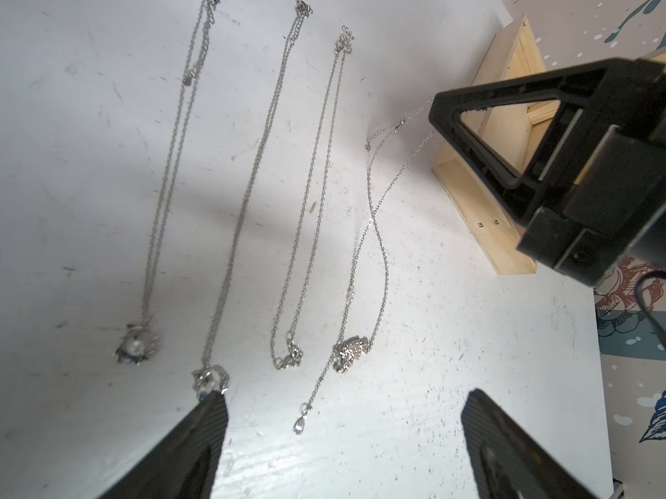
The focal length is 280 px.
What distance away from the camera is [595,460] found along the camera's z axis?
0.442m

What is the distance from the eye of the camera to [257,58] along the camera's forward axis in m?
0.163

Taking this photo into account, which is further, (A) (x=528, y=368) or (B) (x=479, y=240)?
(A) (x=528, y=368)

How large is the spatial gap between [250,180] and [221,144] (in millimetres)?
21

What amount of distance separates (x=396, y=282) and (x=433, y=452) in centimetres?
12.6

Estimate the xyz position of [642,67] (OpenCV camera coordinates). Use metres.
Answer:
(0.105, -0.058, 0.089)

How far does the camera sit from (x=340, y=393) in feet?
0.563

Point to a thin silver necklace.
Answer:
(379, 242)

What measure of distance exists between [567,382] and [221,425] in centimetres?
51.1

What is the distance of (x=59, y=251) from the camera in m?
0.107

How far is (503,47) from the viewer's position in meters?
0.336

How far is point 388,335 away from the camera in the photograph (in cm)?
20.1

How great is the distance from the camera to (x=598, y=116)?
98 millimetres

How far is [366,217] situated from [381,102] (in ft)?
0.309

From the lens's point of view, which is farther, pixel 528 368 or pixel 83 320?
pixel 528 368

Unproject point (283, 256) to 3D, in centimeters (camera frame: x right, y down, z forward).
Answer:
(-2.8, 0.4, 15.9)

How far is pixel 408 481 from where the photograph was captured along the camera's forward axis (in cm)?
19.7
